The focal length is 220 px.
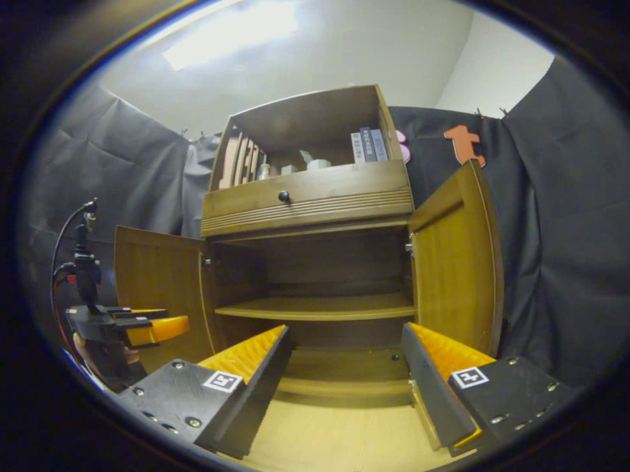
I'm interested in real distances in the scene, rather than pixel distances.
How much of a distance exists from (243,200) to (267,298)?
1.439ft

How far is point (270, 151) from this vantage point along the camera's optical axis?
3.245ft

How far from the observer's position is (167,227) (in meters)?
0.864

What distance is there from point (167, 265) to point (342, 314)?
44.0 cm

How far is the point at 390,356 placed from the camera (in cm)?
60.2

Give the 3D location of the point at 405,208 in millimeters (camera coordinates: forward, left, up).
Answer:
(401, -186, 67)

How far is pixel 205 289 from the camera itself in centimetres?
51.6

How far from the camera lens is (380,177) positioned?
0.433 metres

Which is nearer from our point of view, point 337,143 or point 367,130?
point 367,130

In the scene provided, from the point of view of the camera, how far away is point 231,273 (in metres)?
0.642

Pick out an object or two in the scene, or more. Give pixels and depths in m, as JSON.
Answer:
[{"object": "shelf", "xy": [317, 307], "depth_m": 0.552}]

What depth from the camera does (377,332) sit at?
2.320 ft

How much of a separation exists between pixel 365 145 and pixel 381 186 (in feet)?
1.111

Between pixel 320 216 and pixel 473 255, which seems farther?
pixel 320 216

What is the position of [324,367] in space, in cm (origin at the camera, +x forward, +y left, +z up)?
(60.1, -1.5, -51.7)

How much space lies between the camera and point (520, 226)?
58.8cm

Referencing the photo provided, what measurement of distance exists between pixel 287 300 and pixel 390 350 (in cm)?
44.8

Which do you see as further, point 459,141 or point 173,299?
point 459,141
